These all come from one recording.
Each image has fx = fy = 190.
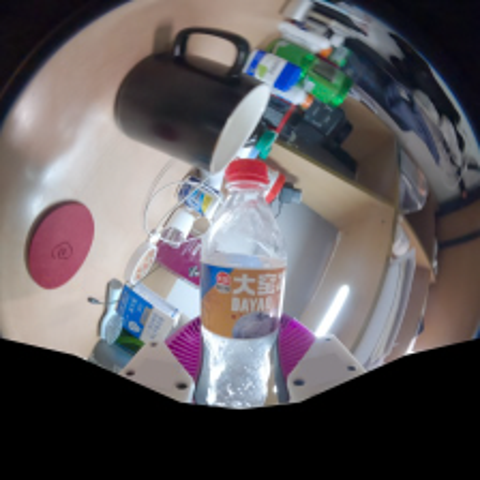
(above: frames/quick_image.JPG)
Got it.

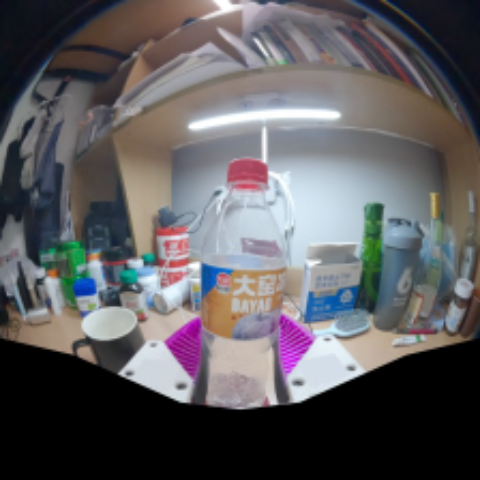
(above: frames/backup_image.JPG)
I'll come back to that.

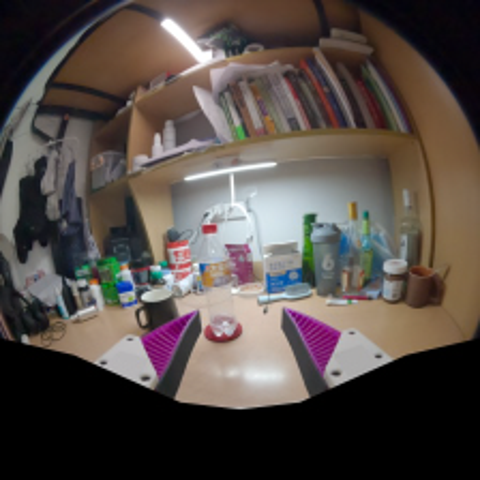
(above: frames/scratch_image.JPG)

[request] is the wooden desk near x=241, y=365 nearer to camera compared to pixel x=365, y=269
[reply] Yep.
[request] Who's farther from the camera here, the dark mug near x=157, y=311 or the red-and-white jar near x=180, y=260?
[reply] The red-and-white jar.
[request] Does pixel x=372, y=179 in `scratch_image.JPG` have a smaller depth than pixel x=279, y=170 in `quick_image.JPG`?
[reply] Nope.
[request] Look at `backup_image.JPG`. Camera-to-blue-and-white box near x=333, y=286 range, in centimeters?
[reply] 34.0 cm.
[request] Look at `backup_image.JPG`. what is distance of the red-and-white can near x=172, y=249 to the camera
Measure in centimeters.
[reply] 51.3 cm.
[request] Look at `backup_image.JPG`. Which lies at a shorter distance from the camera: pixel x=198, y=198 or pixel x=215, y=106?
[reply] Pixel x=215, y=106.
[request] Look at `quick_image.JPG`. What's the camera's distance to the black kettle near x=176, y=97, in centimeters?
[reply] 8.7 cm.
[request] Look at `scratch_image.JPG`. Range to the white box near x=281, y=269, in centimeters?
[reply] 60.8 cm.
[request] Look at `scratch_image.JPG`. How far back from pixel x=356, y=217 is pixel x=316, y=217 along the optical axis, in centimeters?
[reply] 13.4 cm.
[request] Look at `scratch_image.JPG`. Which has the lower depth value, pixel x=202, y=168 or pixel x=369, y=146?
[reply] Pixel x=369, y=146.
